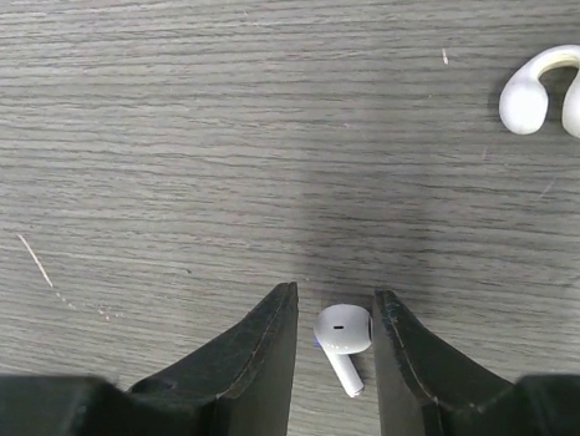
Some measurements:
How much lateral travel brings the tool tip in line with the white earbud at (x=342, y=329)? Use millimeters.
right: 3 millimeters
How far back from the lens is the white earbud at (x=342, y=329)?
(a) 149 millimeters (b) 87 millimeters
(a) 149 millimeters
